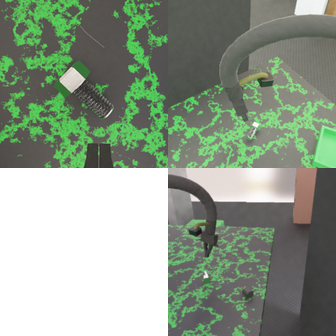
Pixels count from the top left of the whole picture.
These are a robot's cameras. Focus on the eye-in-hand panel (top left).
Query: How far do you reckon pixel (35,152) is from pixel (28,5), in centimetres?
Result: about 15.4 cm
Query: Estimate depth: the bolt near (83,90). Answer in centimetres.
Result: about 21.2 cm
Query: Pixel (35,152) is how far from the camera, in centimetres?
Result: about 23.7 cm
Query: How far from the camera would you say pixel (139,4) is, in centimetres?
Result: about 22.8 cm
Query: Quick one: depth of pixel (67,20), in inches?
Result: about 8.9 in
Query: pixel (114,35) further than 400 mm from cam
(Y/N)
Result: N
